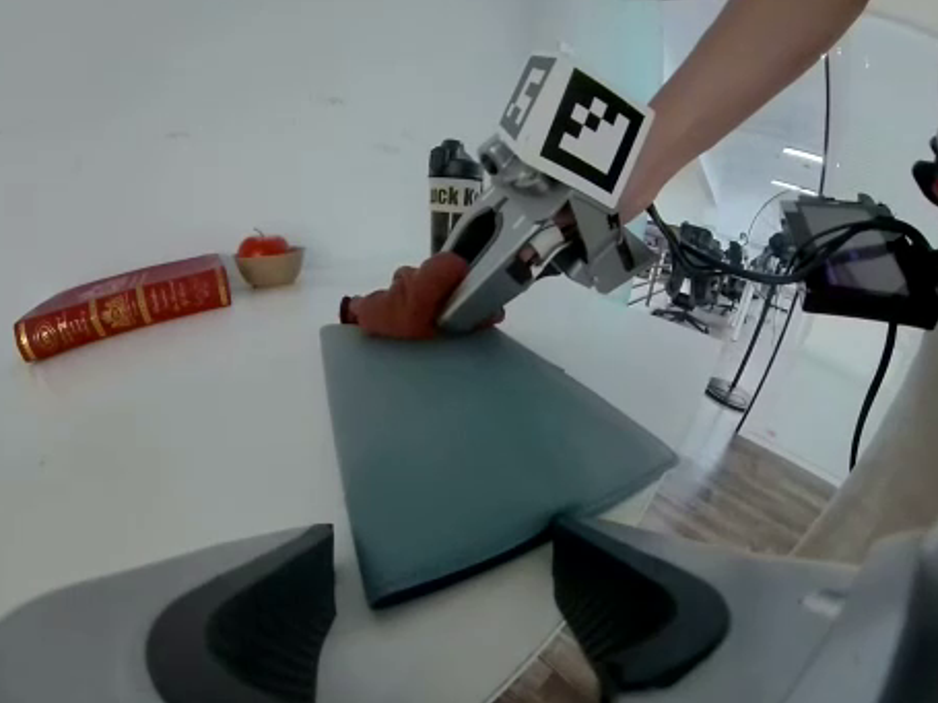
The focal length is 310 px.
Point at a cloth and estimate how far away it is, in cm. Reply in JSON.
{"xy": [403, 299], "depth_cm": 22.2}
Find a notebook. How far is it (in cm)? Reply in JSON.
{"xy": [477, 440], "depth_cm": 11.7}
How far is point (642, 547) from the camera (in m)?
0.058
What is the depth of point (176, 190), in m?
0.356
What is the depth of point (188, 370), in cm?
21.6
